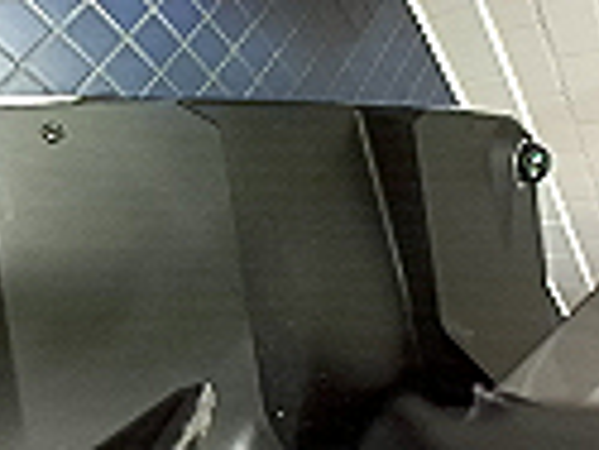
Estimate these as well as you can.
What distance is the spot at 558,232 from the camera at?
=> ~1.136 meters
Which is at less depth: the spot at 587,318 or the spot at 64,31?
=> The spot at 587,318
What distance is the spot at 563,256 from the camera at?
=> ~1.202 meters
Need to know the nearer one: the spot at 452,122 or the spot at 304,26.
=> The spot at 452,122
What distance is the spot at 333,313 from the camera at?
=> ~0.338 meters
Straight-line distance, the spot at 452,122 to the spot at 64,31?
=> ~0.401 meters
